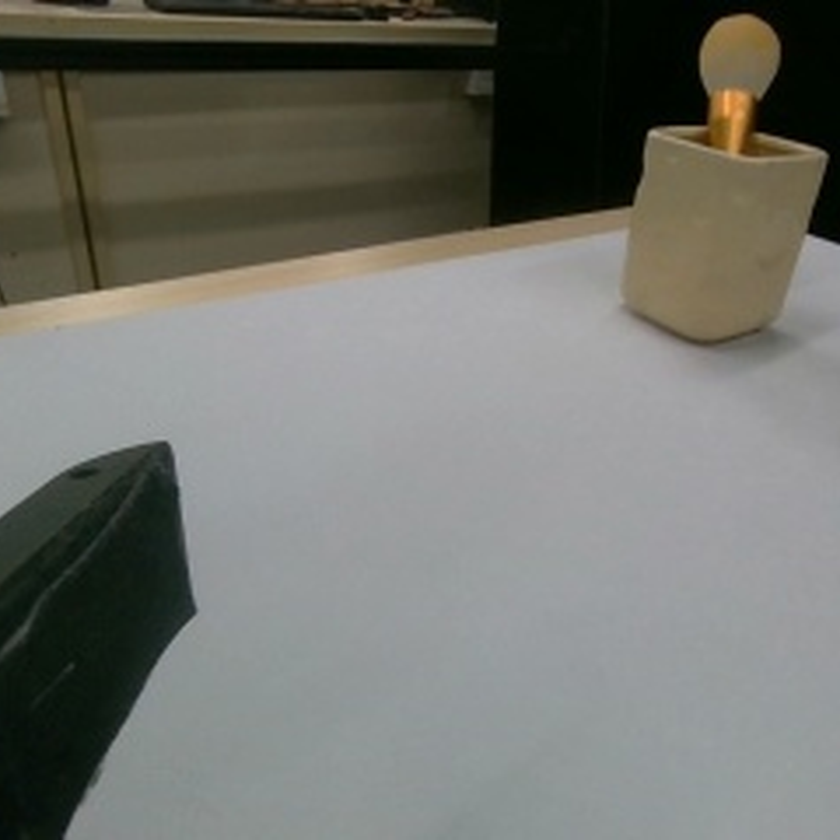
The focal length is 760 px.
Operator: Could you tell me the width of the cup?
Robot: around 9.6cm
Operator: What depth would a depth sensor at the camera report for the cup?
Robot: around 40.9cm
